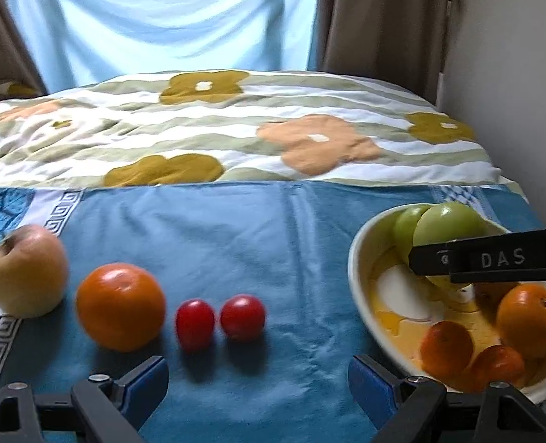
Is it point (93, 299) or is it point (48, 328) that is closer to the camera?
point (93, 299)

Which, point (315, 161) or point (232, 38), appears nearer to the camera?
point (315, 161)

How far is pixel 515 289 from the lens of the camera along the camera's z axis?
0.244m

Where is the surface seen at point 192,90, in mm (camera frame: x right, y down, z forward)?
(-251, -425, 1123)

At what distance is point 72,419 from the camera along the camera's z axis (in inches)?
3.17

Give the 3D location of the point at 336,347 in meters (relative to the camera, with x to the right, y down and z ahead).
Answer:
(0.044, 0.085, 0.242)

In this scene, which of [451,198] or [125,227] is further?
[451,198]

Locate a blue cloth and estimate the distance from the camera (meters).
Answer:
(225, 241), 0.327 meters

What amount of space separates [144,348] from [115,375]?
2.9cm

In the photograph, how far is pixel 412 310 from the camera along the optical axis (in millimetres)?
268

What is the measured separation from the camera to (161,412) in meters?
0.203

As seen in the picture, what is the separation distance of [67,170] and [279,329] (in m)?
0.764

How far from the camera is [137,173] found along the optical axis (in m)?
0.768

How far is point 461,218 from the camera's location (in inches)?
8.81

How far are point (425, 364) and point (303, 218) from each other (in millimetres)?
182

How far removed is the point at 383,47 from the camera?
135.9 centimetres

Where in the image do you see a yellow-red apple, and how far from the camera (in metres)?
(25, 276), 0.220 metres

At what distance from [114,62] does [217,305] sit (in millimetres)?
1536

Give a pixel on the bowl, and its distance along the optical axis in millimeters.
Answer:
(357, 251), 273 millimeters

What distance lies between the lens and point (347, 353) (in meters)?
0.237

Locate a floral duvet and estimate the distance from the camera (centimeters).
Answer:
[215, 131], 89.7 centimeters
